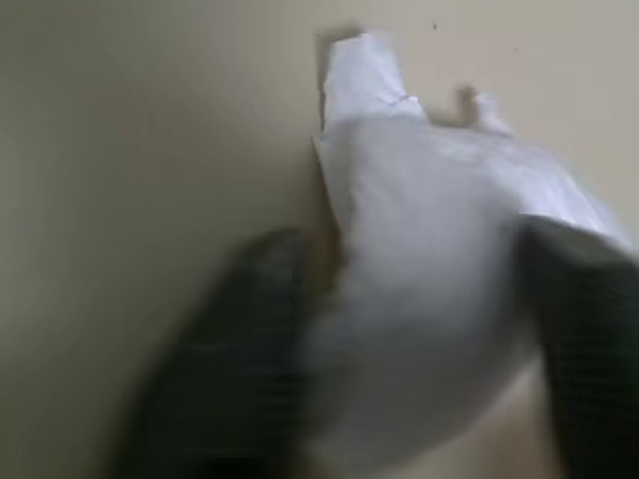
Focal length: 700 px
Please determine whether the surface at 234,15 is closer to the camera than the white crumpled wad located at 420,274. No.
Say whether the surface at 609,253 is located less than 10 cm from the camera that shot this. Yes.
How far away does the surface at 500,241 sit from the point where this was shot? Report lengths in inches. 3.6 in.
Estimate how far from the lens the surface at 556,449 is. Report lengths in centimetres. 7.9 cm.
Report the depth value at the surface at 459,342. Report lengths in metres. 0.090 m.
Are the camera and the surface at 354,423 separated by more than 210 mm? No.
